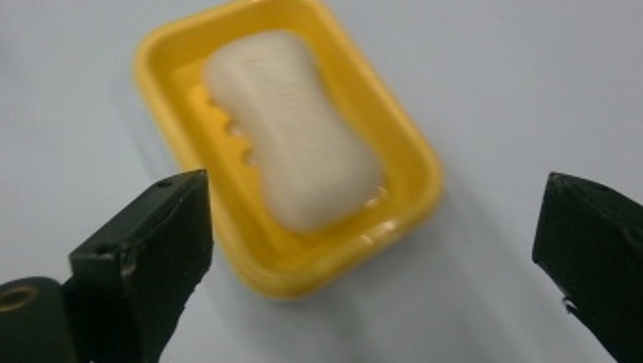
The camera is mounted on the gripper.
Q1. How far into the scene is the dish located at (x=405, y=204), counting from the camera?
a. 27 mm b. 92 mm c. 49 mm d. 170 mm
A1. d

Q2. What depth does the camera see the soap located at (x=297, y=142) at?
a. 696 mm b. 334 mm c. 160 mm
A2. c

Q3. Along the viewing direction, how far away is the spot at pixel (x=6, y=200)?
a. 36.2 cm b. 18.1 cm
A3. b

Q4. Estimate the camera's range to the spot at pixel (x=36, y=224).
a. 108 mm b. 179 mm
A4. b

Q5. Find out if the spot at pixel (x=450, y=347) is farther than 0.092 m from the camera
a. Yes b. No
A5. a

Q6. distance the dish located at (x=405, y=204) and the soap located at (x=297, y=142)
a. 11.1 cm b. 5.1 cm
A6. b

